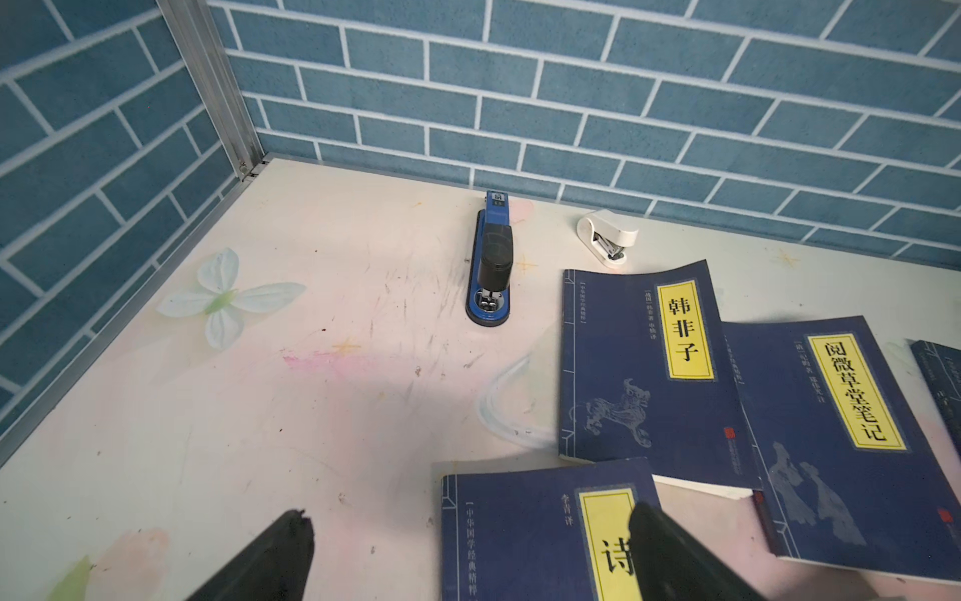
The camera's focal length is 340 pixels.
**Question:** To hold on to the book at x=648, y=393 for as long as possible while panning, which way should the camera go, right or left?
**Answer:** right

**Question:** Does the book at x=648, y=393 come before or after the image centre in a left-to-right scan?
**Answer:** after

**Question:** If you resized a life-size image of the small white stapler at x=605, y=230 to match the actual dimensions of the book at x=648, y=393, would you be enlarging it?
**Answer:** yes

